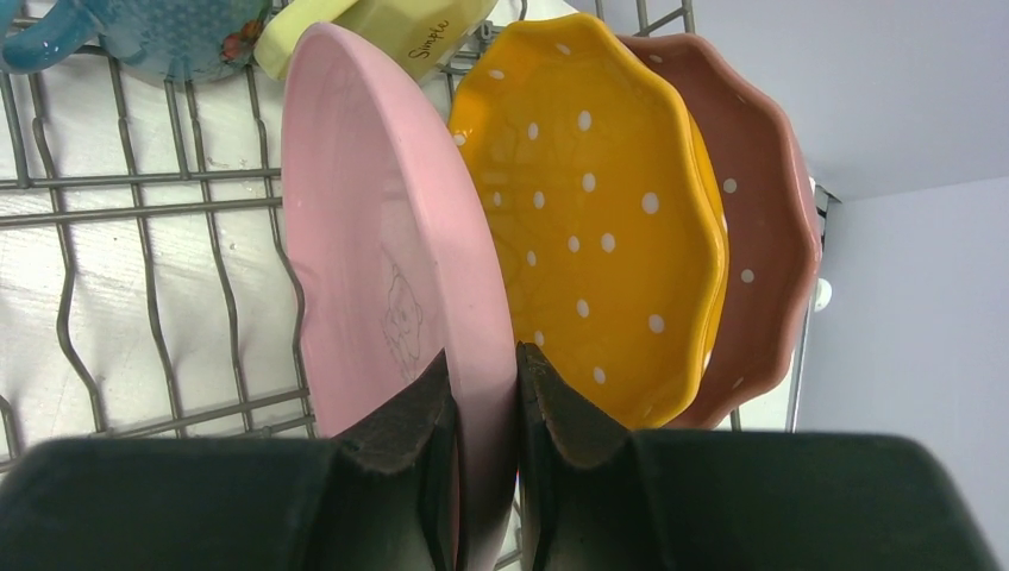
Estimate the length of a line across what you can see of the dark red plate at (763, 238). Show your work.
Actual size ≈ 14.5 cm
Edge pixels: (708, 43), (753, 398)
Size in the image = sqrt((753 - 708)^2 + (398 - 43)^2) = 358 px
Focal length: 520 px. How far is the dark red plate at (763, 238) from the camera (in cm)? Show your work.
Distance = focal length * actual size / size in the image = 520 * 14.5 / 358 = 21.1 cm
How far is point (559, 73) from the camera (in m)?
0.217
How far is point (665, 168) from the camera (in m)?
0.171
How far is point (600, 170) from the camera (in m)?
0.208
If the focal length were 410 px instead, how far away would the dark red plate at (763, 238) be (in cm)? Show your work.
Distance = focal length * actual size / size in the image = 410 * 14.5 / 358 = 16.6 cm
